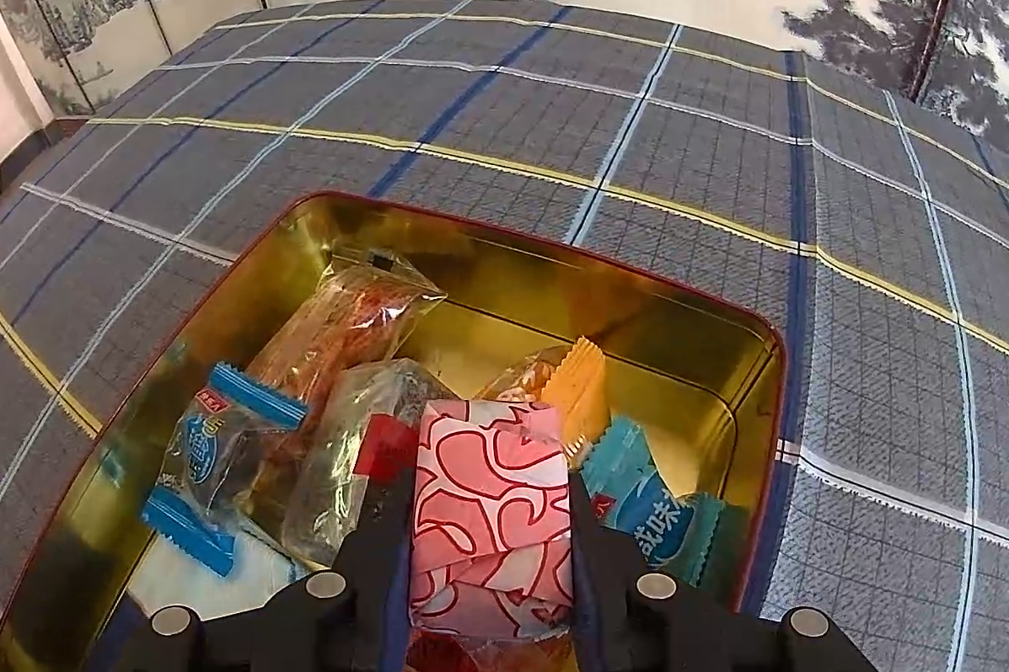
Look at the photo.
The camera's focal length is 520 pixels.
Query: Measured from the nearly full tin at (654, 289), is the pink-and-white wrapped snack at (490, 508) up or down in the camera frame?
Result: down
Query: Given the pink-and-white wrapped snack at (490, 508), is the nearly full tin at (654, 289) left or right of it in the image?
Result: right
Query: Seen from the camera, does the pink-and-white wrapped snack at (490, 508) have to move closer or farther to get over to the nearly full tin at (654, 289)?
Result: farther
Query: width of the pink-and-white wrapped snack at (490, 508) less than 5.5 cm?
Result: yep
